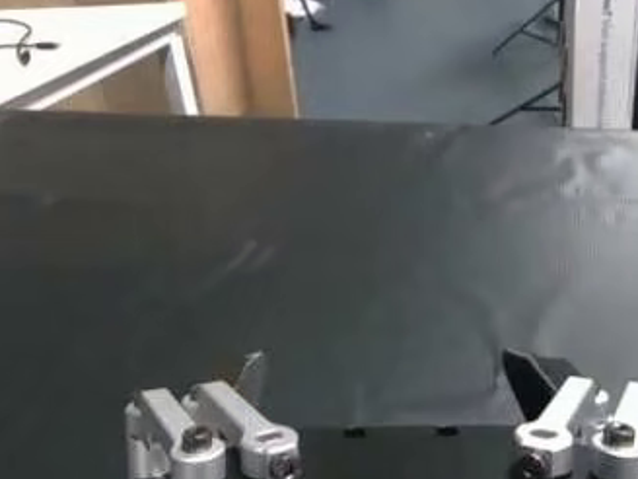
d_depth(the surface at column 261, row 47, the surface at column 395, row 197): 189cm
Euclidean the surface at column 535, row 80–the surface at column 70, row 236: 270cm
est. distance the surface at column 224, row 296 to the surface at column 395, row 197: 16cm
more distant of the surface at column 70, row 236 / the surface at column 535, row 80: The surface at column 535, row 80
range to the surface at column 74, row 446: 34cm
